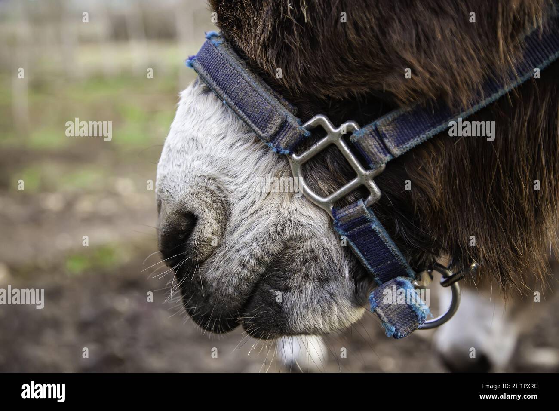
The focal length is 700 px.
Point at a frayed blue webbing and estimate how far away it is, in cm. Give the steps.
Location: (381, 268)
Edge pixels: (350, 204), (413, 330)
Apparent span = sqrt((413 - 350)**2 + (330 - 204)**2) = 141 px
Actual span ~ 9.3 cm
Depth = focal length * actual span / apparent span = 700 * 9.3 / 141 = 46.2 cm
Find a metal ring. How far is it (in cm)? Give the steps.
Location: (448, 312)
Edge pixels: (428, 329), (459, 284)
Apparent span = sqrt((459 - 428)**2 + (329 - 284)**2) = 55 px
Actual span ~ 3.9 cm
Depth = focal length * actual span / apparent span = 700 * 3.9 / 55 = 49.6 cm
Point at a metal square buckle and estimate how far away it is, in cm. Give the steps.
Location: (348, 156)
Edge pixels: (307, 122), (365, 206)
Apparent span = sqrt((365 - 307)**2 + (206 - 122)**2) = 102 px
Actual span ~ 6.5 cm
Depth = focal length * actual span / apparent span = 700 * 6.5 / 102 = 44.6 cm
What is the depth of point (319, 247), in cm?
46.0
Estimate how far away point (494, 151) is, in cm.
44.0
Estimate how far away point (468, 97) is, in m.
0.422
